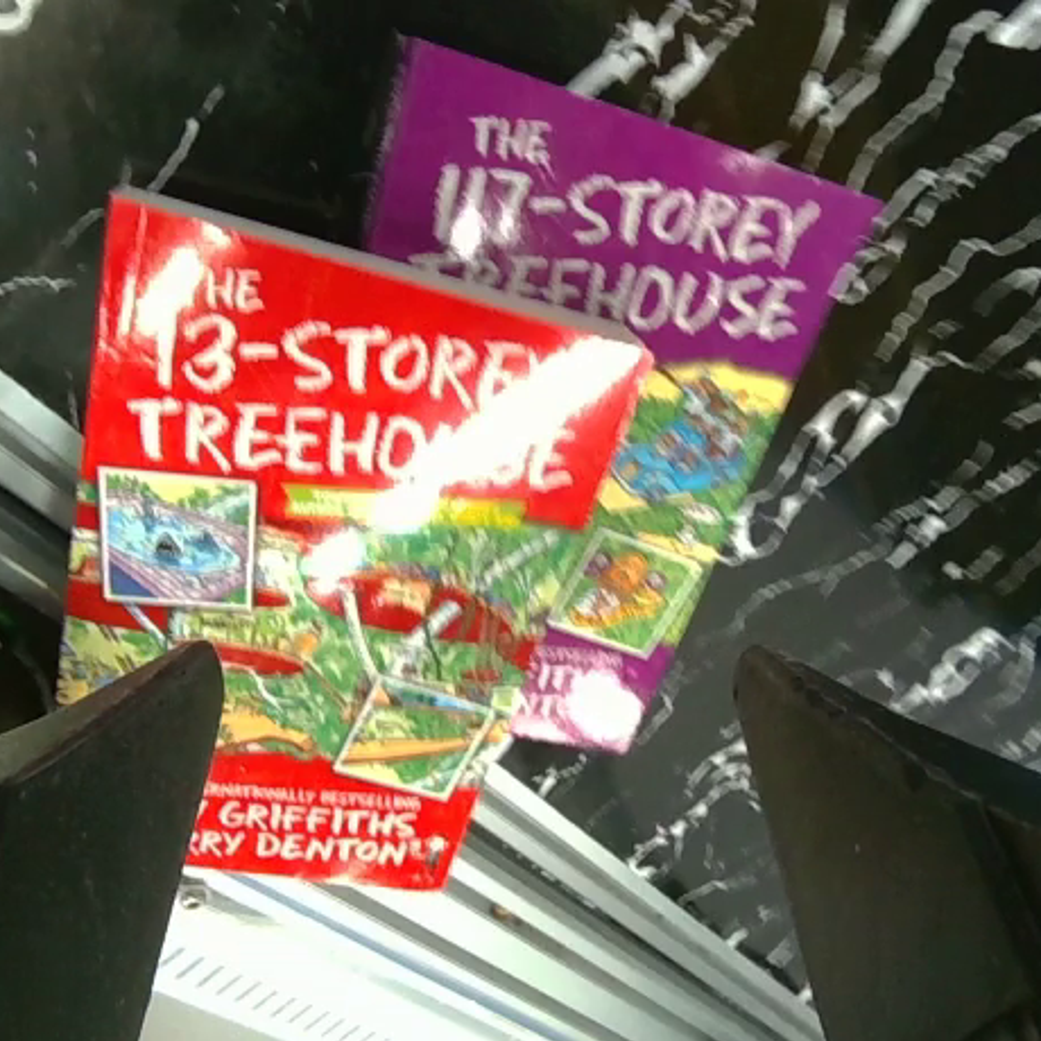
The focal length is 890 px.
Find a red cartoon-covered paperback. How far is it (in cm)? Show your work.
Pixel: (349, 451)
Edges: (79, 502), (543, 634)
Size in pixels = √((543 - 79)² + (634 - 502)²) = 482 px
Real size ≈ 12.8 cm
Depth = focal length · real size / size in pixels = 890 · 12.8 / 482 = 23.6 cm
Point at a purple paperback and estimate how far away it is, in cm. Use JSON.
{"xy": [530, 191], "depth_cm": 21.8}
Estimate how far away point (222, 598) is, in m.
0.238
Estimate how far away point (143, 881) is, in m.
0.115
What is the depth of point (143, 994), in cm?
11.4
